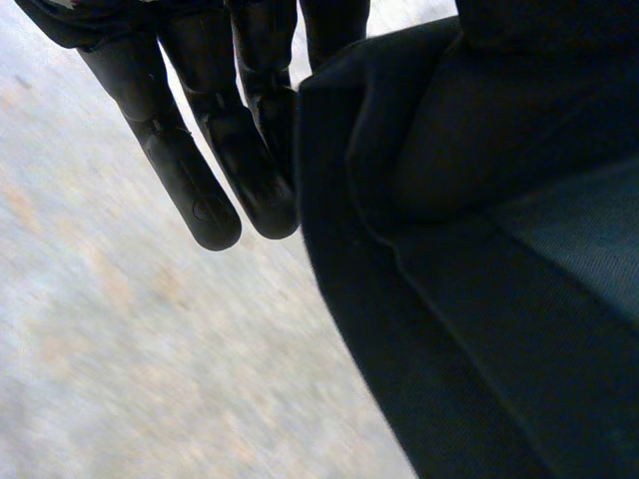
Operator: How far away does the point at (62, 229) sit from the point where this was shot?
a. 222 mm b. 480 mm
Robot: b
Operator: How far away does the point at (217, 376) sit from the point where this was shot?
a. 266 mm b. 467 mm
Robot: b
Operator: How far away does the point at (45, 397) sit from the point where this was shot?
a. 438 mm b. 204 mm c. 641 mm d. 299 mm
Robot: a
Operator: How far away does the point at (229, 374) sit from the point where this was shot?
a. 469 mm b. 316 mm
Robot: a
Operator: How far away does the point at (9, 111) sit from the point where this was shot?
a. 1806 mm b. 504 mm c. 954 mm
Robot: b
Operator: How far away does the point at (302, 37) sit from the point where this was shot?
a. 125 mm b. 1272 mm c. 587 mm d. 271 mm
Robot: c
